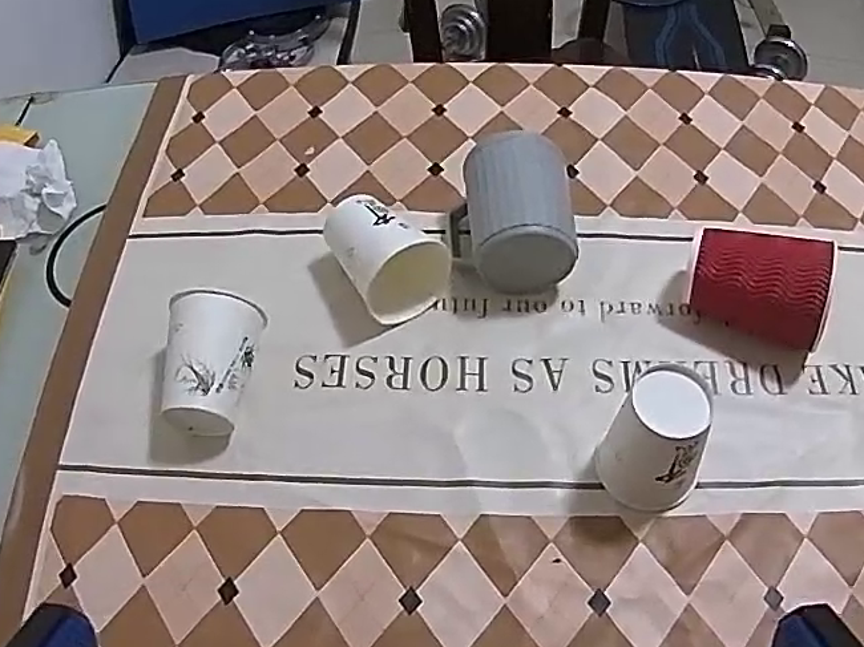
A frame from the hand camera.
Input: Going by the picture, should the red cup at pixel (759, 282) be shifted left or right to make it less off-centre?
Output: left
Input: To push the grey mug toward the white paper cup at pixel (213, 330), which side of the grey mug does my hand go on, right or left, from the camera's view?
Output: right
Input: If the white paper cup at pixel (213, 330) were moved to the other side of the grey mug, which way would it travel in the picture, right or left?
Output: right
